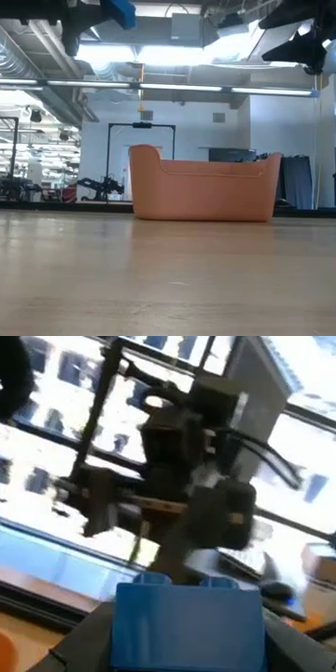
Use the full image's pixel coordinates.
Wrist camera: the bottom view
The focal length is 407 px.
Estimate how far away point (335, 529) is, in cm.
332.5
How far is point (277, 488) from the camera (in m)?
3.307
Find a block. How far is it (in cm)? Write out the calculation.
Pixel: (186, 639)
Endpoints: (110, 645), (265, 654)
Span in pixels = √((265 − 110)² + (654 − 645)²) = 155 px
True span ≈ 3.1 cm
Depth = focal length × true span ÷ span in pixels = 407 × 3.1 ÷ 155 = 8.1 cm
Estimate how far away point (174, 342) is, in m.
2.948
